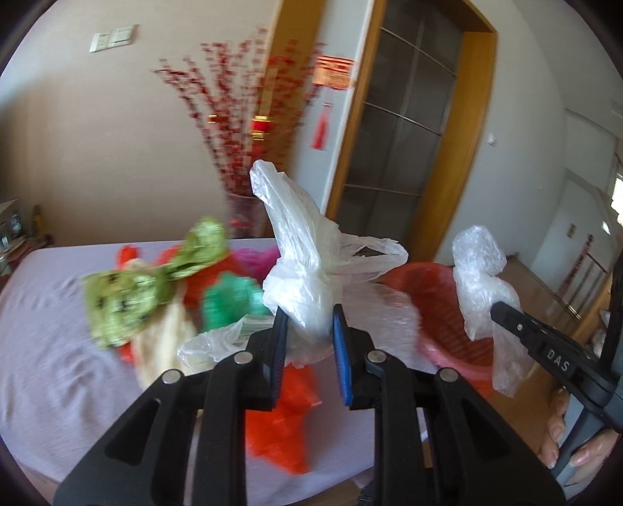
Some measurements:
Quick one: depth of the point at [416, 217]? Answer in a sentence. Answer: The picture puts the point at [416, 217] at a depth of 67.8 inches.
Distance of the point at [284, 214] from camera < 4 inches? Answer: No
Note to self: check how much farther the point at [344, 211] is from the camera than the point at [238, 292]. Answer in a sentence. Answer: The point at [344, 211] sits deeper in the scene than the point at [238, 292], by 51.1 inches.
Would you say the point at [332, 415] is behind the point at [308, 357], depth-wise, from the camera's view? Answer: Yes
Estimate, in the real 3D scene, the distance from the point at [308, 357] to the point at [416, 217]. Answer in a sentence. Answer: The point at [416, 217] lies at a distance from the point at [308, 357] of about 72.5 inches.
Let me know the depth of the point at [138, 131]. Answer in a sentence. Answer: From the lens, the point at [138, 131] is about 23.3 inches away.
